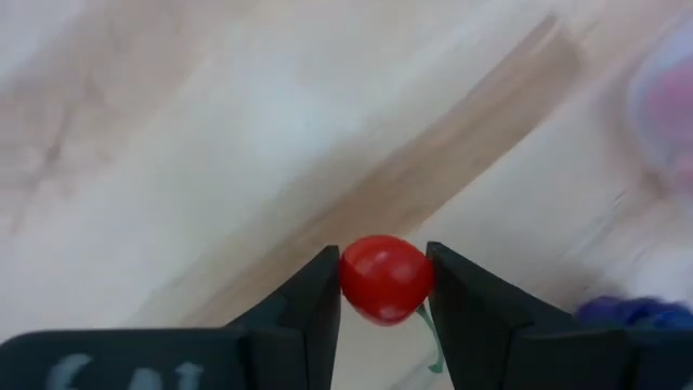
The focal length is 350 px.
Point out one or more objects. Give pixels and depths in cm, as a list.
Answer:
- small red fruit (386, 277): 8.9 cm

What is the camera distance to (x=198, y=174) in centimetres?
12.5

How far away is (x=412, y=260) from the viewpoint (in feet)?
0.300

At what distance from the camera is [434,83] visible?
130 mm

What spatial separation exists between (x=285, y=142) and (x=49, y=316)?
10.5cm

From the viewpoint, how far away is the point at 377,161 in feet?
0.428

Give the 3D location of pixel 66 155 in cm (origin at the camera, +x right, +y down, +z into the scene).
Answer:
(-9.9, -1.5, 12.1)

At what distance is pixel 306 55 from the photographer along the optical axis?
0.410 ft

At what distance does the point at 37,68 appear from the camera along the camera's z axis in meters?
0.118

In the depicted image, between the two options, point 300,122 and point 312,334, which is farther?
point 300,122

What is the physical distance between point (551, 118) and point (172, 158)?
0.143m

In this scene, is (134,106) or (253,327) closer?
(253,327)

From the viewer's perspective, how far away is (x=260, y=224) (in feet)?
0.422

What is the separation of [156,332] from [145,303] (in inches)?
4.33

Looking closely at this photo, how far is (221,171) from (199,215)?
0.058 feet

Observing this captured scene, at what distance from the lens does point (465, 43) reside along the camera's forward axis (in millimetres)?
130

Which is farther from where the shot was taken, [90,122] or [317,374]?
[90,122]

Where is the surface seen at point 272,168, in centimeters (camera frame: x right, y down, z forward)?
(-2.8, -1.1, 12.7)
